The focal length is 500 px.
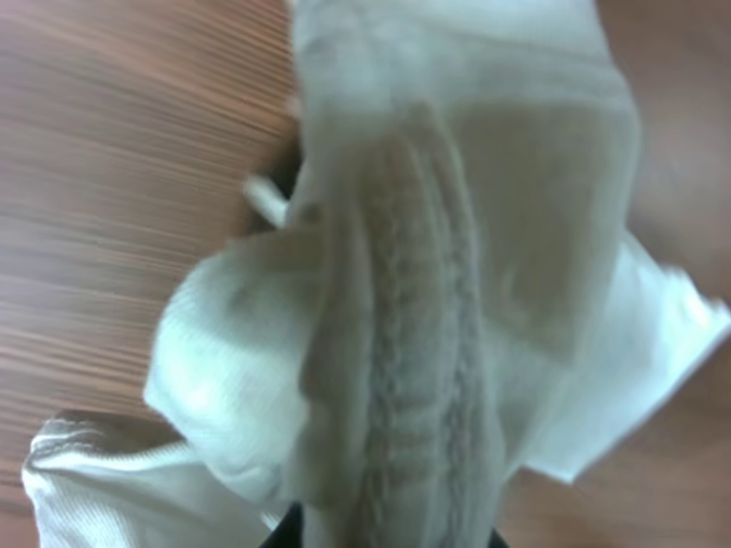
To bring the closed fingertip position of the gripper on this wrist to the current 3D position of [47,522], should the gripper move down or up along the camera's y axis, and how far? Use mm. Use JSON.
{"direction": "down", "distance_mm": 100}

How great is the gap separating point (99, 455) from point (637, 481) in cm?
38.0

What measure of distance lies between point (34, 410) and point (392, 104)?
22.5cm

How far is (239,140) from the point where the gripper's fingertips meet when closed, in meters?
0.15

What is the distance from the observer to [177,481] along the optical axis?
0.896 ft

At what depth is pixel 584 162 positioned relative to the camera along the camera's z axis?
0.24 m

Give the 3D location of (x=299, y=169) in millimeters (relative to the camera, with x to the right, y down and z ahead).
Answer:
(-29, -46, 218)

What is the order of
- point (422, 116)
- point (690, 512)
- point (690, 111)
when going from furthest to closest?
point (690, 512)
point (690, 111)
point (422, 116)

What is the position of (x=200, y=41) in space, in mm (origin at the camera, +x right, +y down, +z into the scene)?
(-62, -88, 189)

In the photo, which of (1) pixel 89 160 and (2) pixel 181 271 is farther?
(2) pixel 181 271

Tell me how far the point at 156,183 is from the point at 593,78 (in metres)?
0.20

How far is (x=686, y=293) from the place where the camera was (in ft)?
0.93

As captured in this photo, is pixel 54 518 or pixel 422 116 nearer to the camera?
pixel 422 116

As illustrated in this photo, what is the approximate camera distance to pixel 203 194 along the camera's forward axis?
0.705 feet

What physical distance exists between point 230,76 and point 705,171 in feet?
0.81

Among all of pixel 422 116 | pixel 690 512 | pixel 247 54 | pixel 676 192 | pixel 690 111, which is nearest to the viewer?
pixel 247 54

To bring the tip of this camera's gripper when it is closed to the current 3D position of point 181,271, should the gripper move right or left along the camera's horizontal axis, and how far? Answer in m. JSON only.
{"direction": "left", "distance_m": 0.087}

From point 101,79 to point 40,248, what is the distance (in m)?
0.08

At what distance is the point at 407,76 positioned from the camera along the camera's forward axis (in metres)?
0.21

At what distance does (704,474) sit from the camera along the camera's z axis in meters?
0.40

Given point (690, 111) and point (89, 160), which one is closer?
point (89, 160)

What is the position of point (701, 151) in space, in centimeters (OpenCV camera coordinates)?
(17.8, -6.5, 25.2)

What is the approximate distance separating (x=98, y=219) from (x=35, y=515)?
0.18m

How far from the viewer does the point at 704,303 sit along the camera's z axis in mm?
291

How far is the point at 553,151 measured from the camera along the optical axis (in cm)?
23.4

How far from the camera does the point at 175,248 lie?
224mm

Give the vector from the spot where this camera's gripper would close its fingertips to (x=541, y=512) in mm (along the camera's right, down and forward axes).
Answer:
(131, 149, 276)
